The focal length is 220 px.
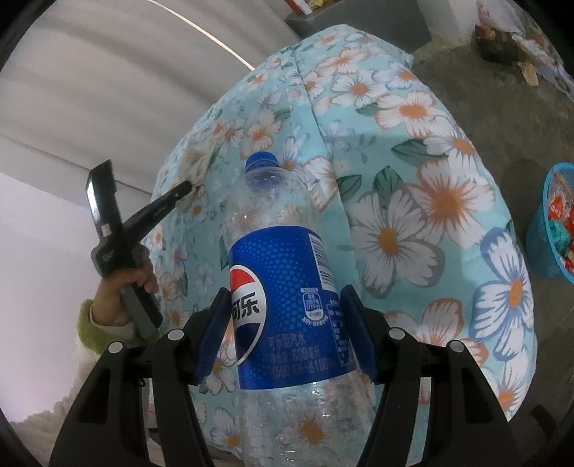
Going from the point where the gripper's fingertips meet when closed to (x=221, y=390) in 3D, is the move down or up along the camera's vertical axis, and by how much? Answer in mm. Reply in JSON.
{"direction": "down", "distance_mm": 118}

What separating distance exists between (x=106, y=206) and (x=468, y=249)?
12.20 inches

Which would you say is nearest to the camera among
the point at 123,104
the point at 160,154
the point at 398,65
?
the point at 398,65

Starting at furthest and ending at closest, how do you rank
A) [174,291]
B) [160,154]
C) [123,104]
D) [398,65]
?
1. [160,154]
2. [123,104]
3. [174,291]
4. [398,65]

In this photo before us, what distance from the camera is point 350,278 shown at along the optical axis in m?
0.140

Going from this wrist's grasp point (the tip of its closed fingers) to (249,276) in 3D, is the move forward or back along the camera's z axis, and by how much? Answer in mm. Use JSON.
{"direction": "back", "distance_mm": 21}

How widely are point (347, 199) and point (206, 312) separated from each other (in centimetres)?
12.4

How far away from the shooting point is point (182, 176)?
15.03 inches

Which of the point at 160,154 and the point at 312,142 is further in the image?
the point at 160,154

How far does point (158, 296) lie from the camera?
1.044 feet

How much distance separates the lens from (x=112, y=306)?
0.614 ft

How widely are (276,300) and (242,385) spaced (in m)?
0.050

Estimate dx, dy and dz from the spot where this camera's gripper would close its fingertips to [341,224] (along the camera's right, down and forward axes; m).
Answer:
(0.040, -0.046, 0.025)

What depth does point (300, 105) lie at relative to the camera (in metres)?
0.219

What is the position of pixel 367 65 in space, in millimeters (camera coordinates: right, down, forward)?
(96, -199, 183)

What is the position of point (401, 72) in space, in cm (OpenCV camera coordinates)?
(12.2, -17.2, 15.6)

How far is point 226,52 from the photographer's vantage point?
0.715 m

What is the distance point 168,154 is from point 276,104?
3.869 feet

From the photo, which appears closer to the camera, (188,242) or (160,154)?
(188,242)

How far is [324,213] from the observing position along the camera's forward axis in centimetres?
16.3

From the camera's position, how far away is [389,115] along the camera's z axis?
0.504ft

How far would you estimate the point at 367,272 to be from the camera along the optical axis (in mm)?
136

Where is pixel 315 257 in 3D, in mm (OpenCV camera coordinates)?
(16, 10, 113)

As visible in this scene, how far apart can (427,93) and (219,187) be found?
26.3 centimetres

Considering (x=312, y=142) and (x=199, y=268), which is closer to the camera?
(x=312, y=142)

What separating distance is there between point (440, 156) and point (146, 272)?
1.021 feet

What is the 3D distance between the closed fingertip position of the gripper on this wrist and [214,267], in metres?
0.128
